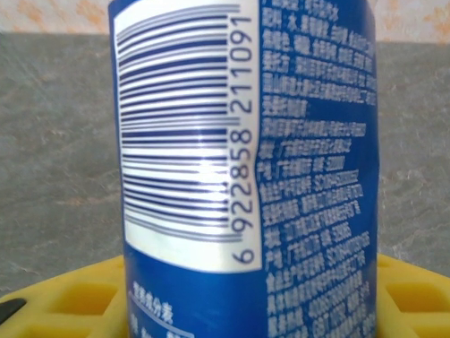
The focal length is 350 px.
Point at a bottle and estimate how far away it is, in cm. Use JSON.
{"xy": [242, 23], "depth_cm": 5.2}
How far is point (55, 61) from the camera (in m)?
0.60
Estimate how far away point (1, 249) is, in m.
0.40
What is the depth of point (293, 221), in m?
0.05
